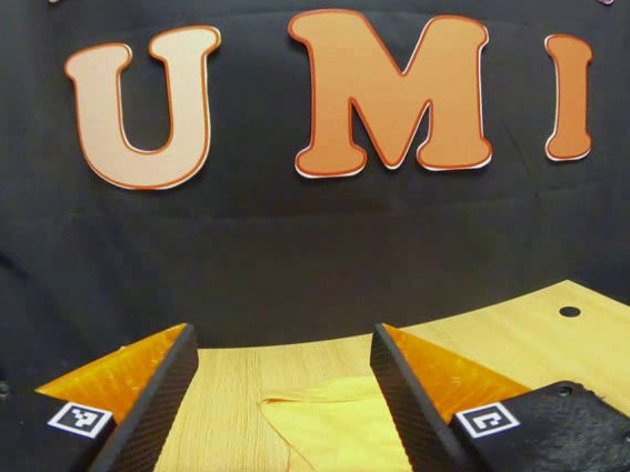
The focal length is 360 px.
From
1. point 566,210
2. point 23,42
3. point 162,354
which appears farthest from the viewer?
point 566,210

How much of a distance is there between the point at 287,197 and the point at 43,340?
71.4 cm

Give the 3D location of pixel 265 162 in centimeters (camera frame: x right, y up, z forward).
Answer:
(-8.3, 13.7, 57.3)

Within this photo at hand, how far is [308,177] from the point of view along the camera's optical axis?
591 millimetres

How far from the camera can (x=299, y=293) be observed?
68.5 centimetres

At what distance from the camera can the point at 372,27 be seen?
1.632 feet

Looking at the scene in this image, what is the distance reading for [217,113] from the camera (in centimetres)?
52.9

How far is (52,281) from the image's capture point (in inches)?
23.55

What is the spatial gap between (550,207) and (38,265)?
3.793 feet

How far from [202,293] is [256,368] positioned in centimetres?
19.7

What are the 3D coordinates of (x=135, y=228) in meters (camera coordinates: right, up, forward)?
(-0.323, 0.006, 0.585)

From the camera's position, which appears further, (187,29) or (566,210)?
(566,210)

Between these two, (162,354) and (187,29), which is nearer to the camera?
(162,354)

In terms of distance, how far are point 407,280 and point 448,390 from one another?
0.638m

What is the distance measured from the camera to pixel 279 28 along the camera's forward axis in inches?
19.09

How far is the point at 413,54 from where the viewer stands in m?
0.524

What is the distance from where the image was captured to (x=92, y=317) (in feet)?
2.114

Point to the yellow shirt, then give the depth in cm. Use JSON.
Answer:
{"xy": [339, 433], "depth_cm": 46.2}

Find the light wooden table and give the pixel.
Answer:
[572, 350]
